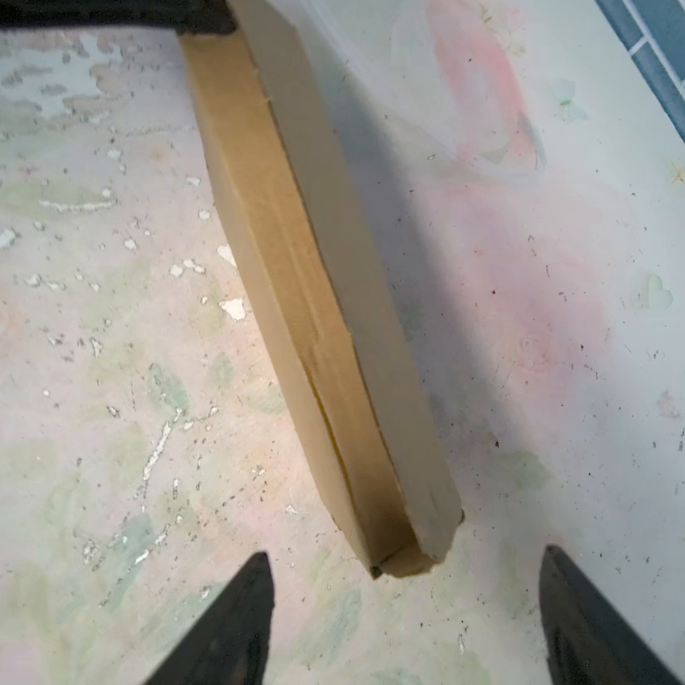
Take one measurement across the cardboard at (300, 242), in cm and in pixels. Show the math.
Real size ≈ 18.3 cm
Edge pixels: (229, 35), (415, 572)
Apparent size = √((415 - 229)² + (572 - 35)²) = 568 px
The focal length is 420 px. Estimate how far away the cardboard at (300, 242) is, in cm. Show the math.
Depth = focal length · real size / apparent size = 420 · 18.3 / 568 = 13.5 cm
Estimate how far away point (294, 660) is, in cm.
25.7
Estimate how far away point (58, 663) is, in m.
0.222
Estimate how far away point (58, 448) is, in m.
0.237
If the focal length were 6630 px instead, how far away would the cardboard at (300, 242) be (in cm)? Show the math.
Depth = focal length · real size / apparent size = 6630 · 18.3 / 568 = 213.6 cm
